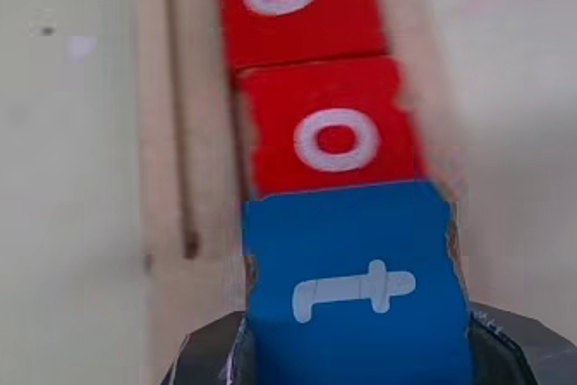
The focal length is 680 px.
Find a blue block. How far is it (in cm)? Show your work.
Pixel: (332, 348)
Edges: (250, 303), (461, 286)
Apparent size = sqrt((461 - 250)**2 + (303 - 286)**2) = 212 px
Actual size ~ 3.0 cm
Depth = focal length * actual size / apparent size = 680 * 3.0 / 212 = 9.6 cm
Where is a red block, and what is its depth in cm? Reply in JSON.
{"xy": [297, 0], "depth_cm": 13.9}
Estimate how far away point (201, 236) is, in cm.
12.9
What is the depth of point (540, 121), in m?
0.137
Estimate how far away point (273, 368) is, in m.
0.095
